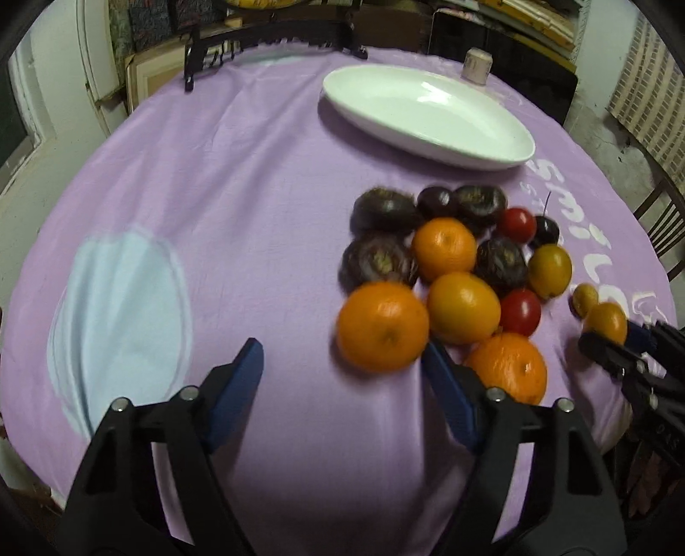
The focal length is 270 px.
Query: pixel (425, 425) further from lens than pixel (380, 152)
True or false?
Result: false
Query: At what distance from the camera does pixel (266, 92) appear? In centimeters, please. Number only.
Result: 28.6
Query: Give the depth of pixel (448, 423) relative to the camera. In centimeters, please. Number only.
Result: 8.0
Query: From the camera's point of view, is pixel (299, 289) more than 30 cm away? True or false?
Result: false
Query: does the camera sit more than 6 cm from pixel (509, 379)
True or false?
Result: true
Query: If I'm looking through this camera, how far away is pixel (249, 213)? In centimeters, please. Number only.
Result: 16.2
